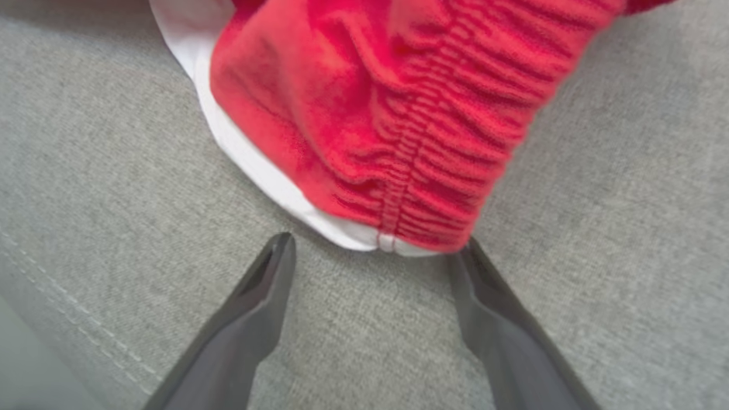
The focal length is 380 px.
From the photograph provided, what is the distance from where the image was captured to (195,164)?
0.390 ft

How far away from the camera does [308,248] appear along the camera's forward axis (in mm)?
102

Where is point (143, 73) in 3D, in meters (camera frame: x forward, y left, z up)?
(0.137, 0.080, 0.048)

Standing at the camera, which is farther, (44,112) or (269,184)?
(44,112)

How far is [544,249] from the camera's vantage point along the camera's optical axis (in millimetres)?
93

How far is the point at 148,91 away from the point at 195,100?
0.070 ft

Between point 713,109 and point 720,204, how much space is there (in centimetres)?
3.0

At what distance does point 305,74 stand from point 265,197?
4.6cm

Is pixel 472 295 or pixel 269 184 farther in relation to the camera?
pixel 269 184

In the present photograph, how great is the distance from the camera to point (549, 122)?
106mm

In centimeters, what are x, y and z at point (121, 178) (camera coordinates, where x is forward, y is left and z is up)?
(12.4, 8.0, 0.9)

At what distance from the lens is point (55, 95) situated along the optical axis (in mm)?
143

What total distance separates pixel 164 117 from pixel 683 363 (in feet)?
0.516

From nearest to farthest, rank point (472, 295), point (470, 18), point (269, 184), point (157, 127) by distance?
point (470, 18) → point (472, 295) → point (269, 184) → point (157, 127)

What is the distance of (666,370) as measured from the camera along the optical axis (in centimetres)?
8.0

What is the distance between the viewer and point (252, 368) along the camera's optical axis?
0.243 feet

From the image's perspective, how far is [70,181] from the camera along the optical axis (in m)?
0.129

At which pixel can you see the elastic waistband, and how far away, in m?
(419, 168), 0.068 m
